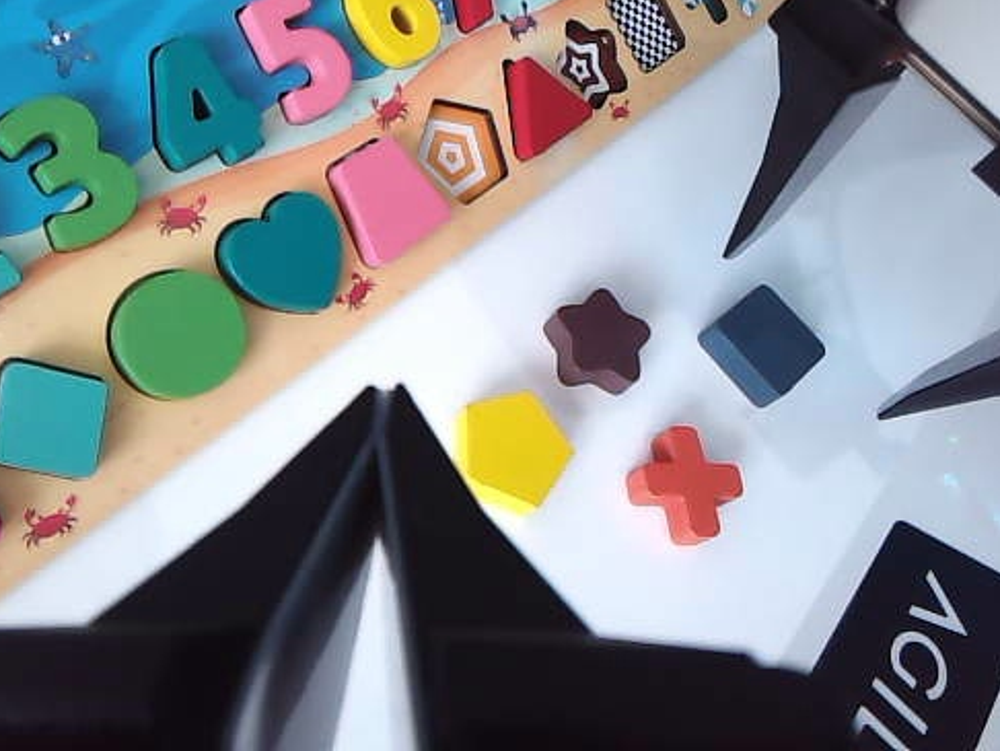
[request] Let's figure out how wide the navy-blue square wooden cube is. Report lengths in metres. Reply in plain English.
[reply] About 0.032 meters.
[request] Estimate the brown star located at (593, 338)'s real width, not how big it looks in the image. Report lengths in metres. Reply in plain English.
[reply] 0.035 meters wide.
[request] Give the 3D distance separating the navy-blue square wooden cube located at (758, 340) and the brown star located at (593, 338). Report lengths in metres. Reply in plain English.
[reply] About 0.069 meters.
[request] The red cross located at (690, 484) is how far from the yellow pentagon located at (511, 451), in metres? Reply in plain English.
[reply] roughly 0.067 meters
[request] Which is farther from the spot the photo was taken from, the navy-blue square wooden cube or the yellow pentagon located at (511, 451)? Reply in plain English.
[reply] The navy-blue square wooden cube, it's more distant.
